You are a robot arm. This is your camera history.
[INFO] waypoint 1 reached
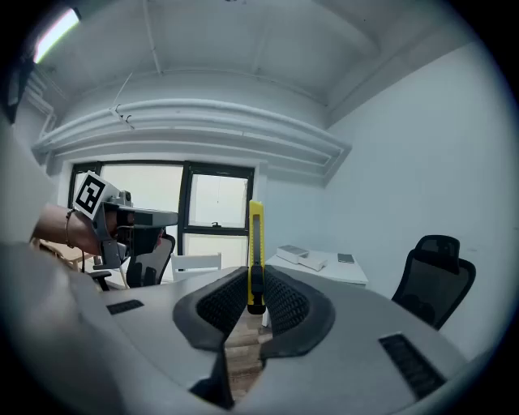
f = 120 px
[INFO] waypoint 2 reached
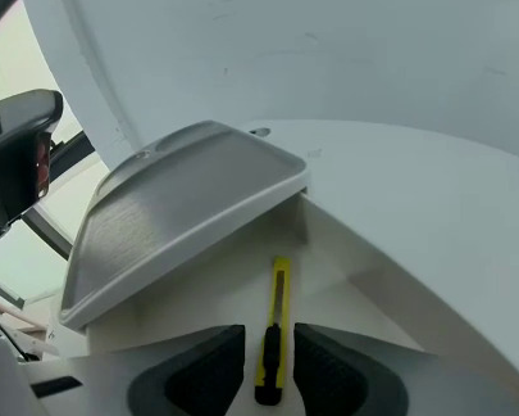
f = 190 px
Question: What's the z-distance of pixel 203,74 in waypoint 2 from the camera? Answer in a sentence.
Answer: Pixel 203,74 in waypoint 2 lies at roughly 0.44 meters from the camera.

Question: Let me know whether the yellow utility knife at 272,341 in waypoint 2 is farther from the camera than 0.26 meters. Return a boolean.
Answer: false

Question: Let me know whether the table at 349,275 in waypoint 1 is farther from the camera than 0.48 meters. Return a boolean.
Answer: true

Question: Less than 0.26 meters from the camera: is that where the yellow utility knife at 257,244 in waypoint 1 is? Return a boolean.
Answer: true

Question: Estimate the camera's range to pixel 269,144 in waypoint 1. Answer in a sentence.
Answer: In camera coordinates, pixel 269,144 in waypoint 1 has a depth of 1.43 meters.

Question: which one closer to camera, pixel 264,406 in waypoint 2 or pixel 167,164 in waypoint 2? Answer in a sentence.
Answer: Weighing pixel 264,406 in waypoint 2 against pixel 167,164 in waypoint 2 for camera distance, the nearer is pixel 264,406 in waypoint 2.

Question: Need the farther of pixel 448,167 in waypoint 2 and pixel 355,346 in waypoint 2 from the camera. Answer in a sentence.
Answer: Of the two, pixel 448,167 in waypoint 2 and pixel 355,346 in waypoint 2, the farther is pixel 448,167 in waypoint 2.

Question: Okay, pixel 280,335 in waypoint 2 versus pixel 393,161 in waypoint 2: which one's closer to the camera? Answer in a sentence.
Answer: The nearer to the camera, of pixel 280,335 in waypoint 2 and pixel 393,161 in waypoint 2, is pixel 280,335 in waypoint 2.

